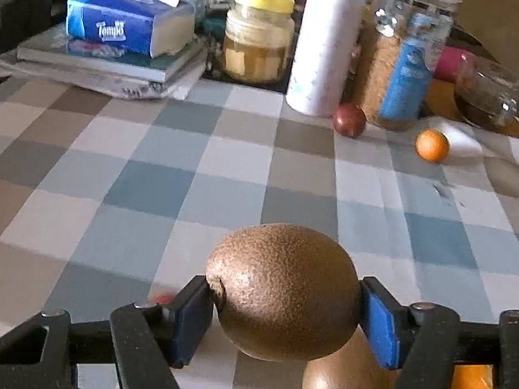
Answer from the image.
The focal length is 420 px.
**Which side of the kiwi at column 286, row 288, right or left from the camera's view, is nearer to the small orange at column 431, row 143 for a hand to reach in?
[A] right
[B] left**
A

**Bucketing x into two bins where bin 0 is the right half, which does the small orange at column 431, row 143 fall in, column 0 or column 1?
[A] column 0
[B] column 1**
A

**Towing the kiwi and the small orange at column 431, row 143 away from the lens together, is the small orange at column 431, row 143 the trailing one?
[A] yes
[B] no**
B

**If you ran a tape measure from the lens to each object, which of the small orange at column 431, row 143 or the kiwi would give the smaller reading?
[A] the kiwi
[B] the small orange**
A

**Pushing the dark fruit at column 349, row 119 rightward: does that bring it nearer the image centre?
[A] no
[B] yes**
A

